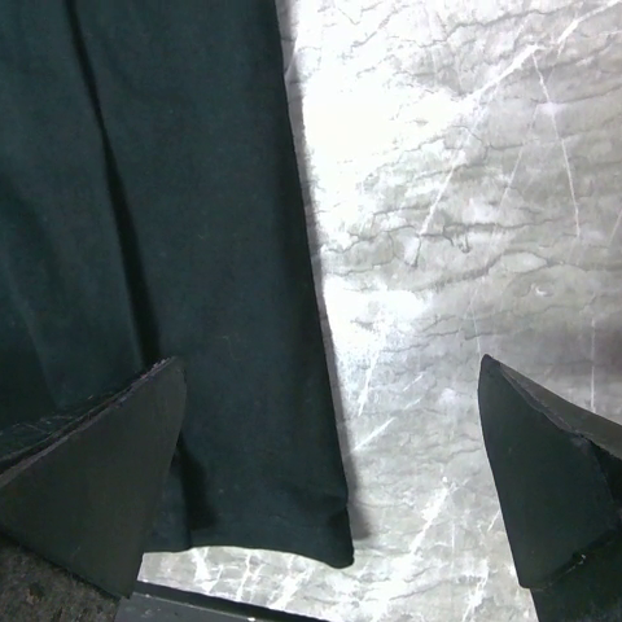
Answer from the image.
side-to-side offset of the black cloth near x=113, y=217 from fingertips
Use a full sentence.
The off-center distance of the black cloth from the gripper centerline is 10.3 centimeters left.

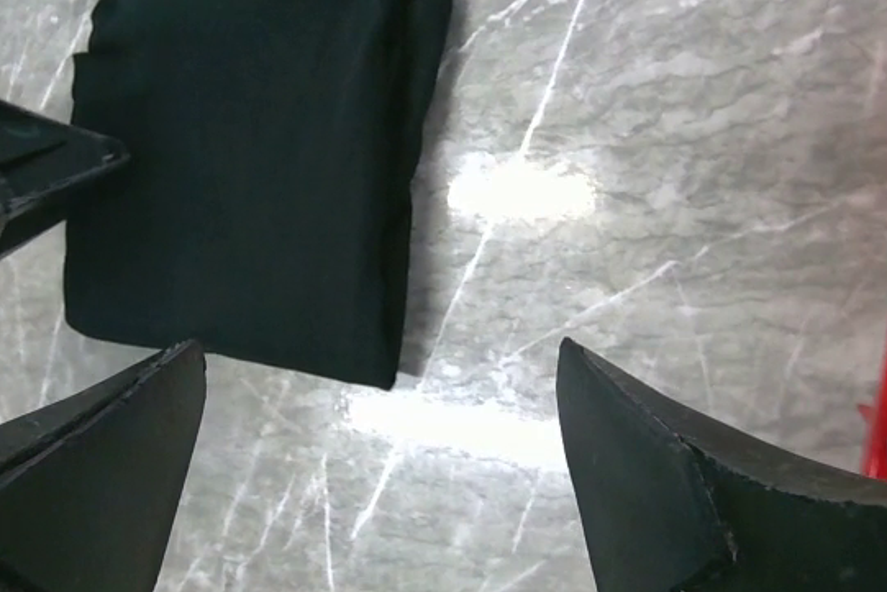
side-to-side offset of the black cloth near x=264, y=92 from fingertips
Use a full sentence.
The off-center distance of the black cloth from the gripper centerline is 7.3 centimeters left.

